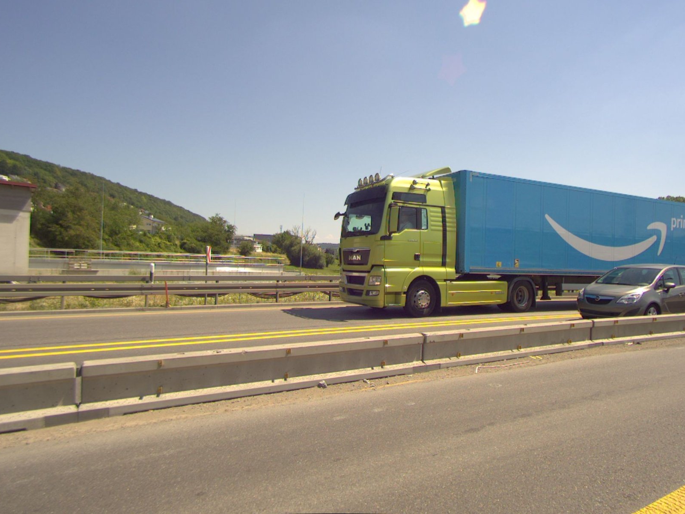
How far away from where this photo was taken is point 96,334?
7522 millimetres

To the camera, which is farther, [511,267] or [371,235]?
[511,267]

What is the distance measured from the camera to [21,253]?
21.0 metres

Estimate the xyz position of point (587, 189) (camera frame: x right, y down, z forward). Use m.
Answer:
(8.40, -2.23, 14.53)

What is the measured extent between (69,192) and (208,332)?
86.3 metres

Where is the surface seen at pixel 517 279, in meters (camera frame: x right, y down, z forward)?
(5.49, 0.67, 13.25)

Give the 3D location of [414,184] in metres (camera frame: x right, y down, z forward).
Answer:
(1.95, -1.87, 11.43)

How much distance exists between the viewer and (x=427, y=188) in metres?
11.7

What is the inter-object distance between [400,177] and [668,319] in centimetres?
690

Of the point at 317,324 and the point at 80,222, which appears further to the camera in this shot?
the point at 80,222

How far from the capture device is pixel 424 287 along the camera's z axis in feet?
38.1

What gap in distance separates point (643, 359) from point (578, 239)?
341 inches

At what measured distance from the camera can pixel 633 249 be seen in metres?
15.7

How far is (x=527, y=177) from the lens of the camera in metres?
13.3

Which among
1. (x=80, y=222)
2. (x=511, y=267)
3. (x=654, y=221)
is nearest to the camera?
(x=511, y=267)

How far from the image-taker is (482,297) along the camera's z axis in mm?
12541

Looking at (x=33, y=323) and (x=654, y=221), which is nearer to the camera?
(x=33, y=323)

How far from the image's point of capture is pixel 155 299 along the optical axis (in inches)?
560

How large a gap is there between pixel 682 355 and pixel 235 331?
781cm

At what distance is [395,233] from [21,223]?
20.1m

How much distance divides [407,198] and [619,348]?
19.1 ft

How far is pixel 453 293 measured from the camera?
12.0 metres

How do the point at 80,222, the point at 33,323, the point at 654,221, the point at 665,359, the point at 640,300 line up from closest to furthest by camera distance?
the point at 665,359 → the point at 33,323 → the point at 640,300 → the point at 654,221 → the point at 80,222
